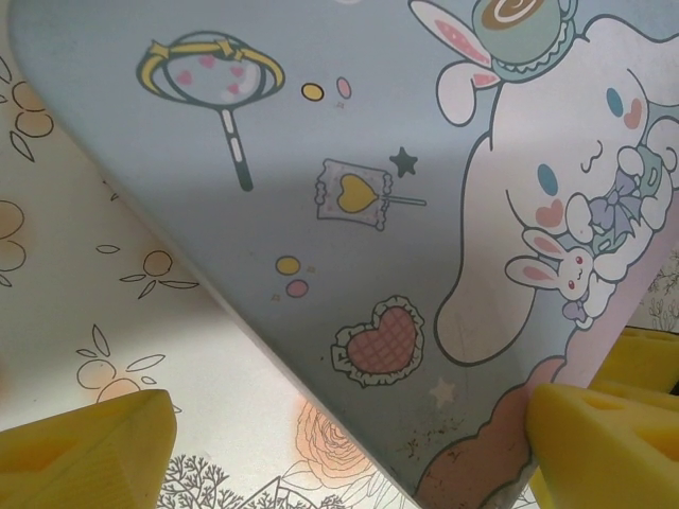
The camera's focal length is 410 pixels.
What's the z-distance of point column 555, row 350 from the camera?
3.7 in
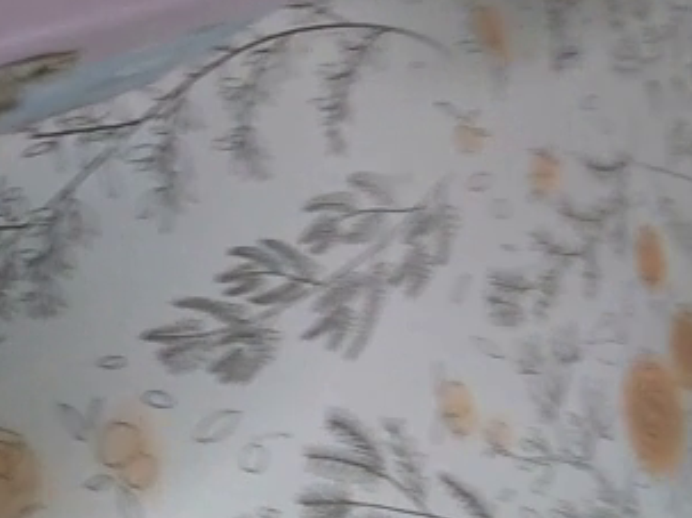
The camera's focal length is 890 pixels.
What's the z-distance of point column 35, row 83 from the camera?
3.6 in
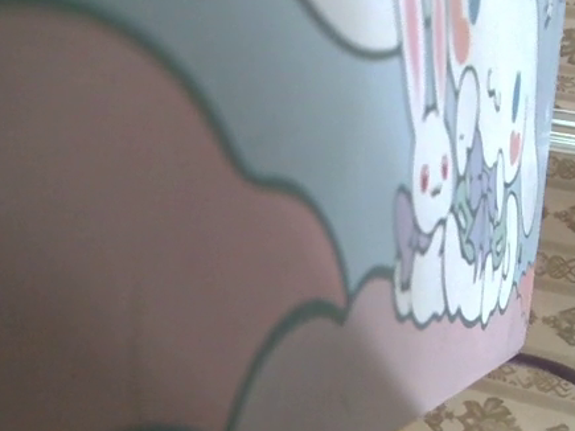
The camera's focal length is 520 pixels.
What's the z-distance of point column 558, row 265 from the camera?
26.8 in
